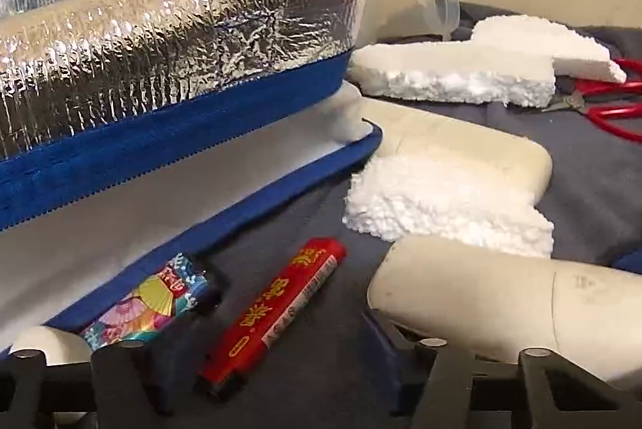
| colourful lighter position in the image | x=156, y=297 |
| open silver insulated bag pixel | x=79, y=72 |
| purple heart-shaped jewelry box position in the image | Not in frame. |
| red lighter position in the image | x=272, y=310 |
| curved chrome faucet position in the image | Curved chrome faucet not found. |
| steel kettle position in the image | No steel kettle in view. |
